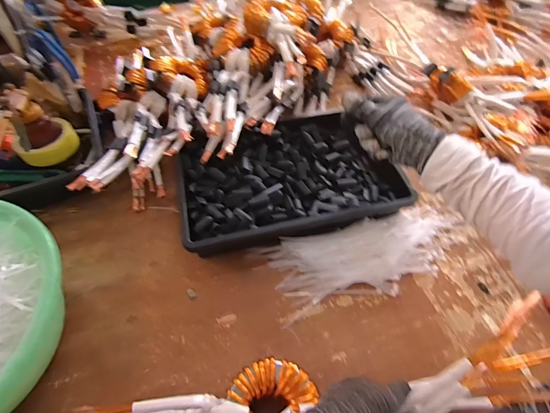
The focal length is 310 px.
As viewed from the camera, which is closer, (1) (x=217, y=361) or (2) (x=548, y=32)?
(1) (x=217, y=361)

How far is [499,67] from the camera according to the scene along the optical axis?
72.6cm

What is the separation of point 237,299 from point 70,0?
886mm

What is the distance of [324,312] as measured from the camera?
45.2cm

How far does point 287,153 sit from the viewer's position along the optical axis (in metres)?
0.576

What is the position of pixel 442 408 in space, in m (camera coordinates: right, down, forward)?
(0.177, 0.212, 0.326)

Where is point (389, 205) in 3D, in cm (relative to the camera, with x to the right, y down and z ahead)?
(18.2, -0.2, 49.5)

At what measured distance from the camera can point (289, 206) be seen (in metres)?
0.516

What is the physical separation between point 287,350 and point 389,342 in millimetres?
142

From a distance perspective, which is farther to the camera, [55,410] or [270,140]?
[270,140]

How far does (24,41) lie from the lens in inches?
22.78

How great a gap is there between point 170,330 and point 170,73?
1.547 feet

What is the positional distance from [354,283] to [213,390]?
0.243 m

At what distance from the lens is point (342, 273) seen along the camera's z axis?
0.472 m

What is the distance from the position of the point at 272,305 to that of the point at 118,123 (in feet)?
1.547

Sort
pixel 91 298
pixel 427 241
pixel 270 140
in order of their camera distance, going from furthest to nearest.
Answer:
pixel 270 140
pixel 427 241
pixel 91 298

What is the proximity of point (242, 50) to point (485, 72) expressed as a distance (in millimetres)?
577

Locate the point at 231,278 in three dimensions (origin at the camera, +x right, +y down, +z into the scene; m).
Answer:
(-0.066, 0.110, 0.478)

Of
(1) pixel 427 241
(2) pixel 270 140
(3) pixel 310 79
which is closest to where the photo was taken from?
(1) pixel 427 241

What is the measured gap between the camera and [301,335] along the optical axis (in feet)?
1.421

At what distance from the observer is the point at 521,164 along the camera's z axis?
20.79 inches

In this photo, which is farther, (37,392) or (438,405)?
(37,392)

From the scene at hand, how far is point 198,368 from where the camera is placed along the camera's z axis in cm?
40.6
